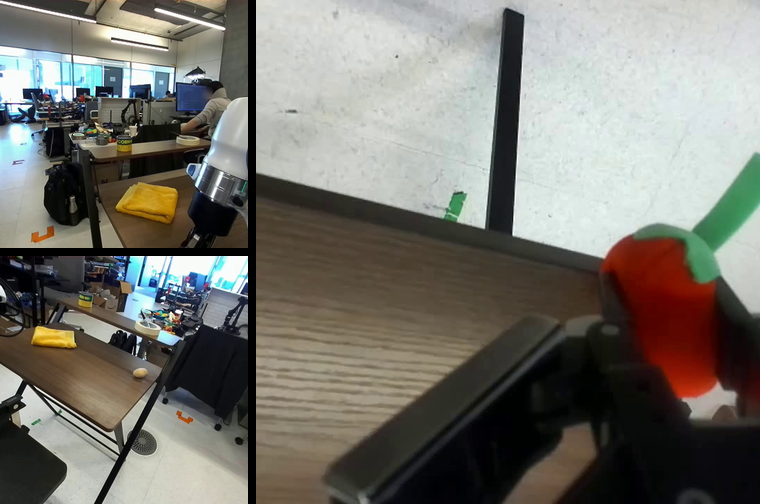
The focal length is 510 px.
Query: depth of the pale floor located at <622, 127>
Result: ~82.7 centimeters
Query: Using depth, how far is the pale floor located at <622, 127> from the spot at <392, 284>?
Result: ~72.3 centimeters
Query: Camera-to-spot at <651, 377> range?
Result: ~9.8 centimeters
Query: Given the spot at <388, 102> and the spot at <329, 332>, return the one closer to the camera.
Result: the spot at <329, 332>
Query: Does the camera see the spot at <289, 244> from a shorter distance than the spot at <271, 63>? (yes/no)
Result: yes
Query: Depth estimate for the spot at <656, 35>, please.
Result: ~75.6 centimeters
